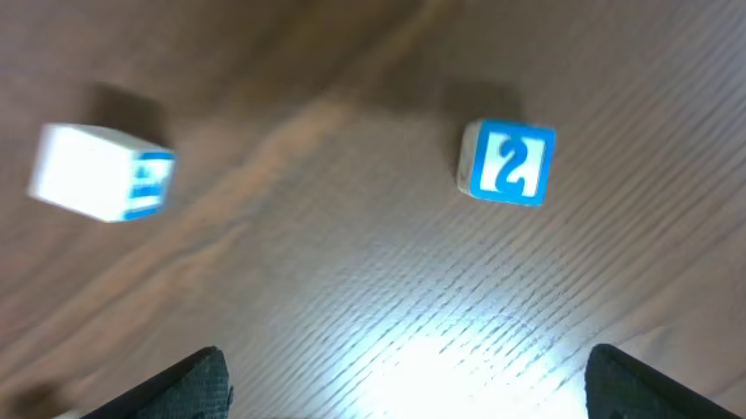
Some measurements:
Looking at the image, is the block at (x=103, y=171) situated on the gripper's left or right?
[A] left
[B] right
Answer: [A]
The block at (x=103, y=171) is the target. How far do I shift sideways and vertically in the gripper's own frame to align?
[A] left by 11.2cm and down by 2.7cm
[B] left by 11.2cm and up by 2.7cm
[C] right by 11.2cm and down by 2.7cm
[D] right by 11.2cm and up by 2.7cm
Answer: [B]
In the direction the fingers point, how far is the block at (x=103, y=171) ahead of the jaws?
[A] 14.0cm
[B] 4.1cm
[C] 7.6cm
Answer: [C]
